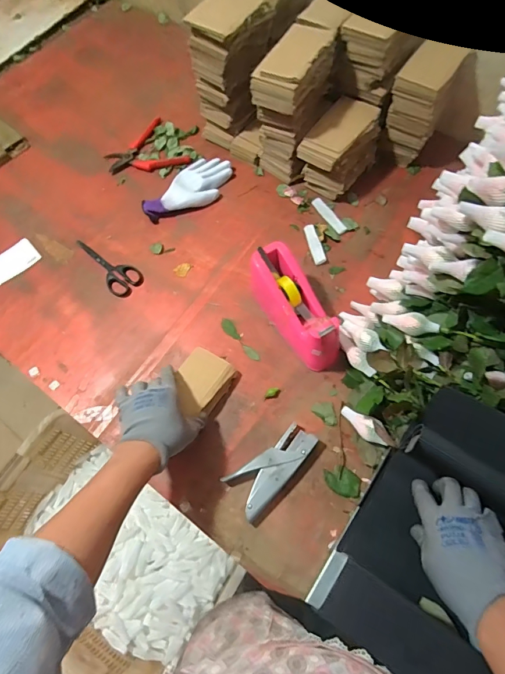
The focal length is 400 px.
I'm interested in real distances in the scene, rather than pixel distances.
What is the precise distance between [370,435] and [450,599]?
0.750ft

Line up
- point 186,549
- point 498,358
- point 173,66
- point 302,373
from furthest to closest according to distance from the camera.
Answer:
point 186,549 > point 173,66 > point 302,373 > point 498,358

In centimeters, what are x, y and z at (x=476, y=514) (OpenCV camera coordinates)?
(25.9, 20.5, 46.7)

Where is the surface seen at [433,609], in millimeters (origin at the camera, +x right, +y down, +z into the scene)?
(212, 320, 473)

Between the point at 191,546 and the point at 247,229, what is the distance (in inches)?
36.39

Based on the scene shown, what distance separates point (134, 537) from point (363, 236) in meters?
1.016

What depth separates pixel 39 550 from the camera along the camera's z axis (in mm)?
382

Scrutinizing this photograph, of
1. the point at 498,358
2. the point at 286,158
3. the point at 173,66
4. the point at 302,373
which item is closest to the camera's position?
the point at 498,358

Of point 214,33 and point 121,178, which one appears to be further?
point 121,178

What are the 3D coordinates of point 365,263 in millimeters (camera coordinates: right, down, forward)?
(214, -139, 762)

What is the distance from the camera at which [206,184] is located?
0.839 m

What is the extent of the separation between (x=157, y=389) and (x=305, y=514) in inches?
11.23

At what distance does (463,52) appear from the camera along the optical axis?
71.5cm

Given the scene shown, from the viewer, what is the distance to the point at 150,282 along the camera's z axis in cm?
76.9

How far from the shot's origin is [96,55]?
3.485ft

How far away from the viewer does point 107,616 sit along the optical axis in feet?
3.518

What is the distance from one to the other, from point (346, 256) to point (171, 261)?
13.28 inches

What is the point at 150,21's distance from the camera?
3.735 ft

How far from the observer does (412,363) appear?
58.9 centimetres

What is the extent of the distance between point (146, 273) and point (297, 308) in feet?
1.035

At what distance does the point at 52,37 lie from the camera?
1.113 meters

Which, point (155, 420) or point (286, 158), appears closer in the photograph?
point (155, 420)

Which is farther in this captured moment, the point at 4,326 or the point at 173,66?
the point at 173,66
